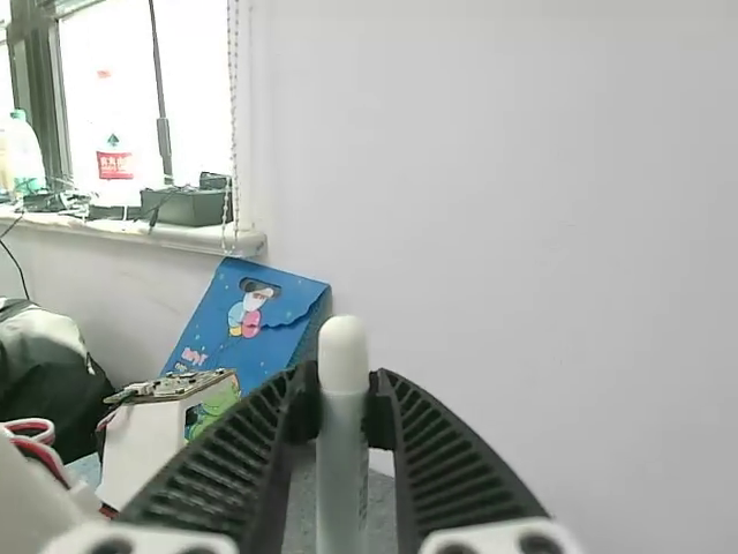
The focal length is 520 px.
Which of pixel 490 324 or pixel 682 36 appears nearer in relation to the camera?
pixel 682 36

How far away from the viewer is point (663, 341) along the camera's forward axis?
0.411 m

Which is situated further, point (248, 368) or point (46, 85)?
point (46, 85)

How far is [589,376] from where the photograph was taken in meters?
0.448

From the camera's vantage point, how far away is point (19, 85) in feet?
4.645

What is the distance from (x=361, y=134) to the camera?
22.64 inches

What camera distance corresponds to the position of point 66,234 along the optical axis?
1071mm

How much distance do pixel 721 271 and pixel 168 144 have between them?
935mm

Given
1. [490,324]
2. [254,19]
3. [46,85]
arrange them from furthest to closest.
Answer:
[46,85] → [254,19] → [490,324]

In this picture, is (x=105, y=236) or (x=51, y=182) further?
(x=51, y=182)

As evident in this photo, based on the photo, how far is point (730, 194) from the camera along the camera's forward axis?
375 mm

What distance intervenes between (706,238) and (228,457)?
0.408 metres

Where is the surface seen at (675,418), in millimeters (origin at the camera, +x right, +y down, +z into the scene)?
(245, 115, 412)

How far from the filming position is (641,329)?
0.420 meters

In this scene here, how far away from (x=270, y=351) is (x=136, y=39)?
77.0 cm

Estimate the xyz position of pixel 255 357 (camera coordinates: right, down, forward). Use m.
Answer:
(-0.134, 0.106, 0.655)

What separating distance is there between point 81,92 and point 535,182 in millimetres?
1175

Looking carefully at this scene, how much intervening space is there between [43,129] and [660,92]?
1475 mm

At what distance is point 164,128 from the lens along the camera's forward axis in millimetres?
1019

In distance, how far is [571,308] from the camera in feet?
1.477

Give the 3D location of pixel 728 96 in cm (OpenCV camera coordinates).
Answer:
(25.7, -12.4, 36.7)

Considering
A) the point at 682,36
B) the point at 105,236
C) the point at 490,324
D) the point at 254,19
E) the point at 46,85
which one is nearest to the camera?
the point at 682,36

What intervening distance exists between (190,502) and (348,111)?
54.4 cm
